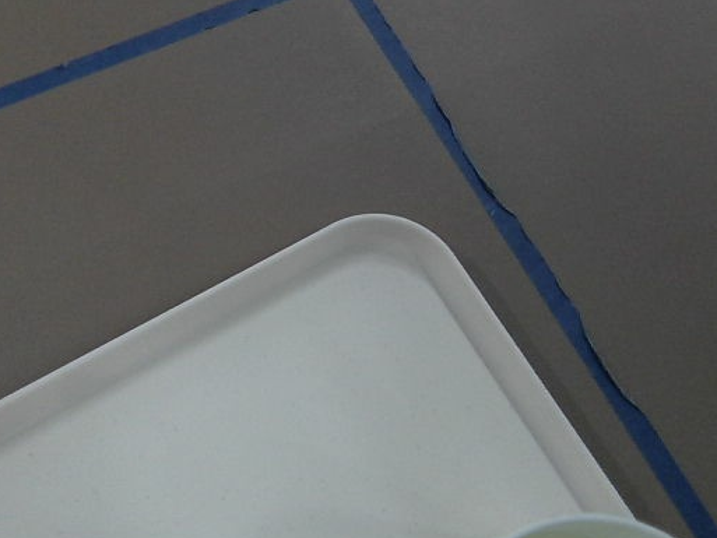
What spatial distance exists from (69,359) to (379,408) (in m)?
0.116

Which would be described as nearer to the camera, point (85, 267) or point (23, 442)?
point (23, 442)

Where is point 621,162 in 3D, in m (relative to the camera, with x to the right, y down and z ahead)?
(0.115, -0.046, 0.283)

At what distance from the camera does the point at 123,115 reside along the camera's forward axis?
0.908ft

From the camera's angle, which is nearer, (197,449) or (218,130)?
(197,449)

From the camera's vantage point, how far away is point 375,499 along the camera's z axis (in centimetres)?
22.8

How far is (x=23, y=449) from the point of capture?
22.7 centimetres

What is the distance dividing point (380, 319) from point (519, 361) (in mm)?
54

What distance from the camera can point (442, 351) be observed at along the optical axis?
9.73 inches

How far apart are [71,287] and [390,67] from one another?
0.162 m

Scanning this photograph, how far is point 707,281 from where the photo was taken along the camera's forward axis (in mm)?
266

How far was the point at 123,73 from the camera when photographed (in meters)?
0.283

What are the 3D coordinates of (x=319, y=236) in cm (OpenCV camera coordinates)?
(-1.5, -1.2, 25.1)

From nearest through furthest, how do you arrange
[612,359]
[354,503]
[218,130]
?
[354,503] < [612,359] < [218,130]

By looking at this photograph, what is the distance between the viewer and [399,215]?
26.8 centimetres

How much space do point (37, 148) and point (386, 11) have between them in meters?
0.163

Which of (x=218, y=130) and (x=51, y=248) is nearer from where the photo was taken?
(x=51, y=248)

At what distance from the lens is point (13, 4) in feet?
0.958

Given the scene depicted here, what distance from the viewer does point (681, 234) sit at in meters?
0.273

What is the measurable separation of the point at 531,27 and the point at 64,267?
23.0 centimetres

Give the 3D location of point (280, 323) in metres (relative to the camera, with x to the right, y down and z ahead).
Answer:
(-0.030, 0.021, 0.248)

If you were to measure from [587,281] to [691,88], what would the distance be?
112mm

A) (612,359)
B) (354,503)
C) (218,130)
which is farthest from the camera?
(218,130)
